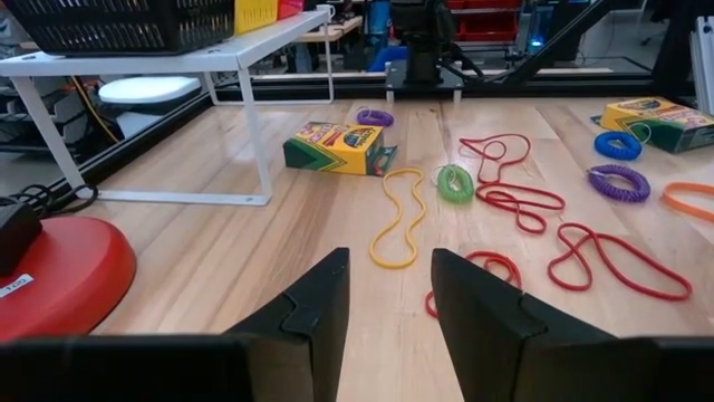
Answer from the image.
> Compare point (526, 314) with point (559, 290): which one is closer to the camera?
Point (526, 314)
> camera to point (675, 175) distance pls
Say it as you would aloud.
Three hundred fifty-one millimetres
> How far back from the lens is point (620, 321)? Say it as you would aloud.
Two hundred fifteen millimetres
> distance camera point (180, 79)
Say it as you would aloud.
One thousand seven hundred thirty-seven millimetres
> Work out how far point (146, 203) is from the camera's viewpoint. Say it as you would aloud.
Three hundred sixty-two millimetres
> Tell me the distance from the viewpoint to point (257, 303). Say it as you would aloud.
Two hundred forty-four millimetres
